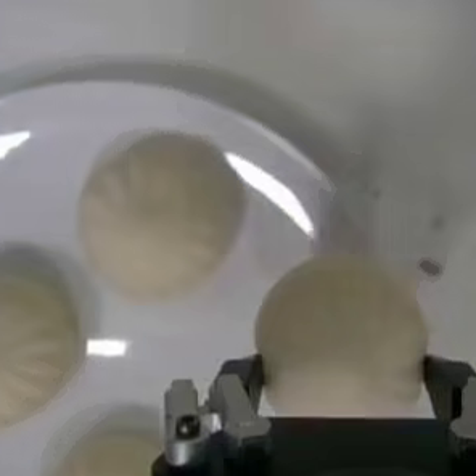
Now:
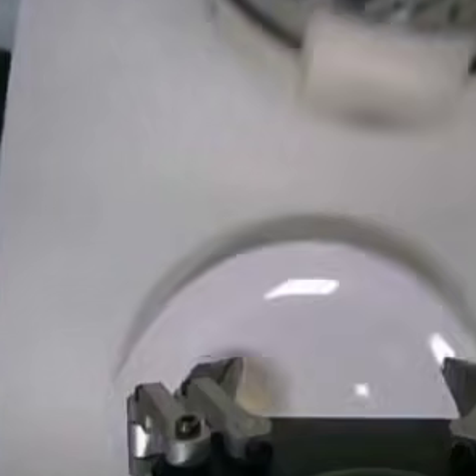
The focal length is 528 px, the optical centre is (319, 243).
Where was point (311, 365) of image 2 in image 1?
[105, 309]
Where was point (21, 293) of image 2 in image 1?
out of view
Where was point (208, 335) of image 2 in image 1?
out of view
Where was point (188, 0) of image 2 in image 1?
out of view
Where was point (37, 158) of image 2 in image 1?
out of view
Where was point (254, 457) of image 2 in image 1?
on the gripper
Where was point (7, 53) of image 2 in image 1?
out of view
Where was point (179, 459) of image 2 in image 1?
on the gripper
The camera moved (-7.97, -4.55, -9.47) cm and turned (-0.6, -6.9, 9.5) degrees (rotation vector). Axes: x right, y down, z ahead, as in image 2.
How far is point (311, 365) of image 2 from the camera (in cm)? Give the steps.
Match in image 1: (105, 309)
Lens distortion: small
Corrected for the turn = (105, 309) rotated by (0.6, 6.9, -9.5) degrees = (188, 329)
Disparity in x = 188 - 311 = -123 px
Pixels from centre = 188 - 319 = -131 px
Depth = (focal length * move right - pixels from centre * move ahead) / disparity = (528 * (-7.97) - (-131) * (-9.47)) / (-123) = (-4208.16 - 1240.57) / (-123) = -5448.73 / (-123) = 44.3 cm
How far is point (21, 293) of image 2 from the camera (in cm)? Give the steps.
Match in image 1: out of view, so can't triangulate
Depth ~ 42.7 cm
